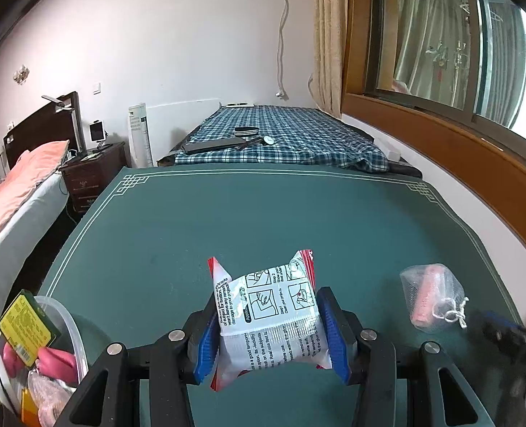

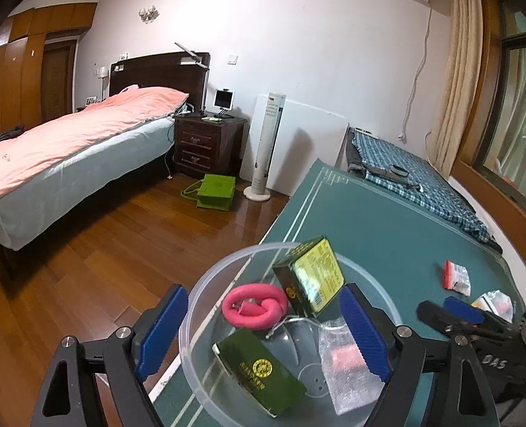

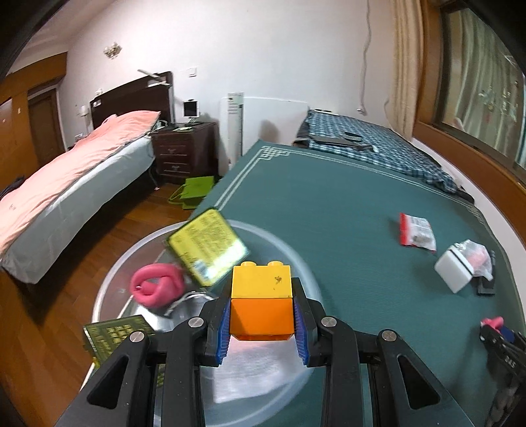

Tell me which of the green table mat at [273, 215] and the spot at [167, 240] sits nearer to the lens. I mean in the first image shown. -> The closer one is the spot at [167, 240].
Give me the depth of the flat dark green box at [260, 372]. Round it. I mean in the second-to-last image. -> About 11 cm from the camera.
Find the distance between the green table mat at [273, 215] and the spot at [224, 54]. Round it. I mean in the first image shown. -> They're about 149 cm apart.
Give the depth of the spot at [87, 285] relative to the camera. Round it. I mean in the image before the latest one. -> Roughly 82 cm.
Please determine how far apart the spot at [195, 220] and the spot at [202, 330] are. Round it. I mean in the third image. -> It's about 13 cm.
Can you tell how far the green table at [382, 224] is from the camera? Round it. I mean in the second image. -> 40 cm or so.
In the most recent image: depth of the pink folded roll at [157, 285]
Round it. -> About 18 cm.
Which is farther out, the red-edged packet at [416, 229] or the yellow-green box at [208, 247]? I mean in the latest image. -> My answer is the red-edged packet.
